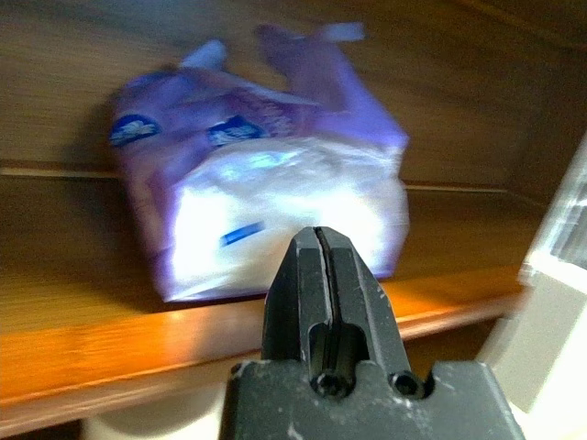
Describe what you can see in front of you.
A purple and white plastic package sits on a brown wooden shelf, with a black gripper pointing towards it from below.

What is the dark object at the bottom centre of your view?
It is your own black gripper, with its fingers closed together.

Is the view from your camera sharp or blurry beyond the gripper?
It is blurry beyond the gripper, with the background looking smeared and out of focus.

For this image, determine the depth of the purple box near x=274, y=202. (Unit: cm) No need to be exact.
Roughly 11 centimetres.

